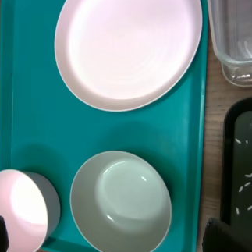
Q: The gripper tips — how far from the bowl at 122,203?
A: It's 231 millimetres.
